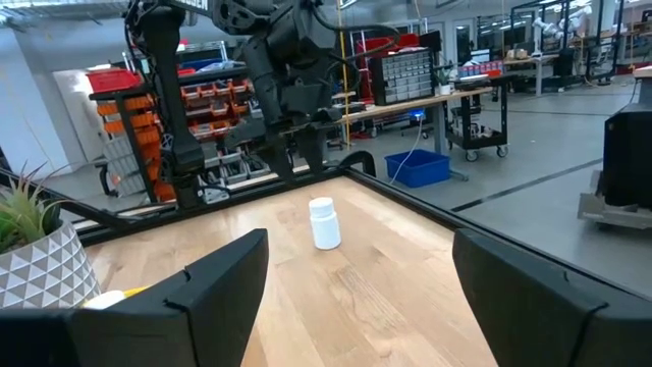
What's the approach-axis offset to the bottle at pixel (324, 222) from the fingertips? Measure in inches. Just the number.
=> 13.0
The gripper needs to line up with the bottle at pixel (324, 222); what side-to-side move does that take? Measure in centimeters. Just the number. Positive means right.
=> -1.6
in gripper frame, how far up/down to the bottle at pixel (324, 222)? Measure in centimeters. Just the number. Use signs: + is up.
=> -16.1
